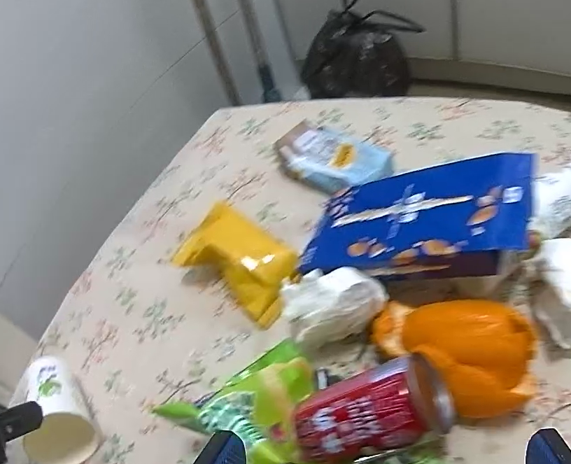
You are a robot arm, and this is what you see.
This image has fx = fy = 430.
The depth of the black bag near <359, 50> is 75.1 cm.
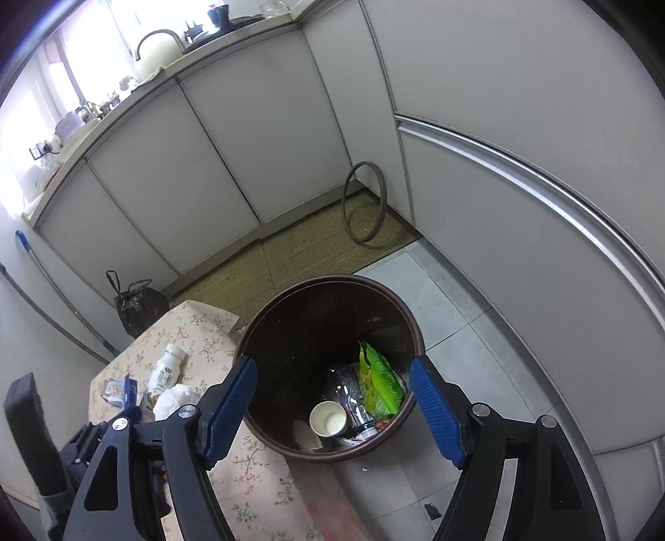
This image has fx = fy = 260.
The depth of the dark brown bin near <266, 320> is 38.6 cm.
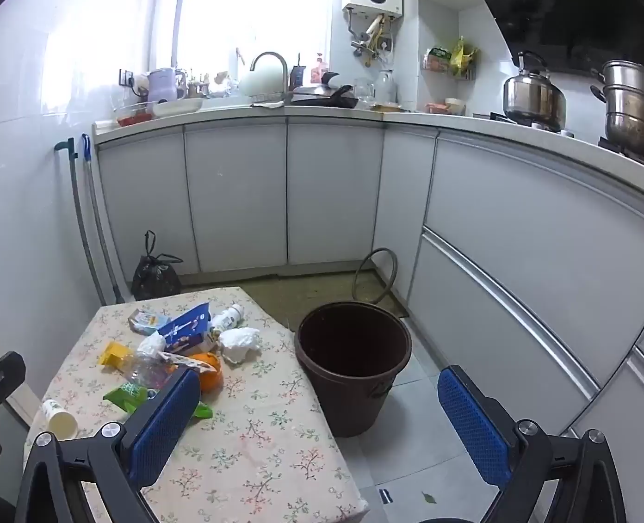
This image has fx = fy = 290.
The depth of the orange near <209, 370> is 45.3 cm.
